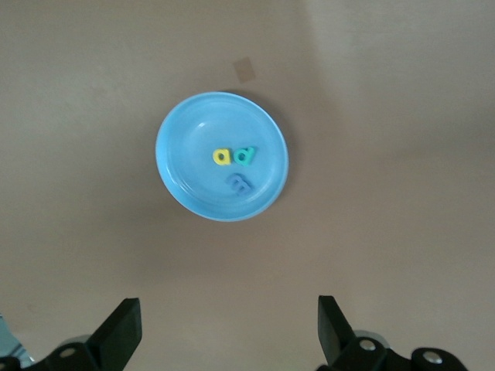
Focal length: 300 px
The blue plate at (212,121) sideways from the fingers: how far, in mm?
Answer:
Close to 46 millimetres left.
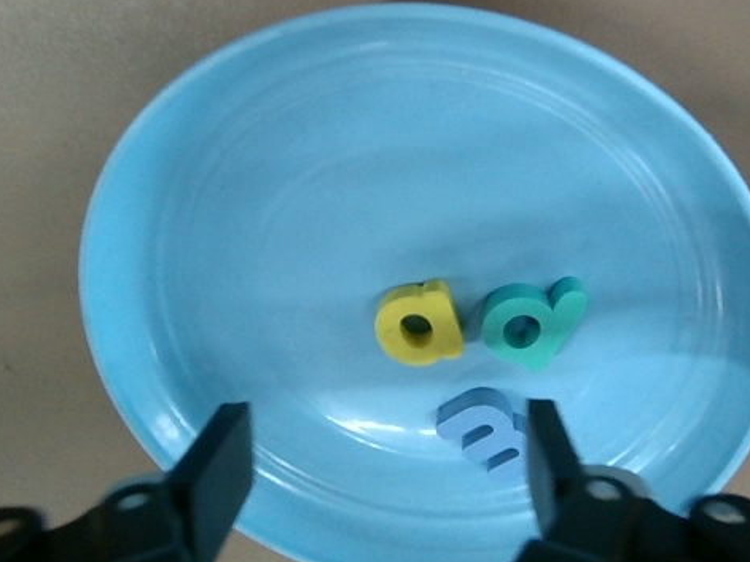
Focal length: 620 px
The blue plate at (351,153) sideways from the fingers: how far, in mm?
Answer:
Close to 11 millimetres left.
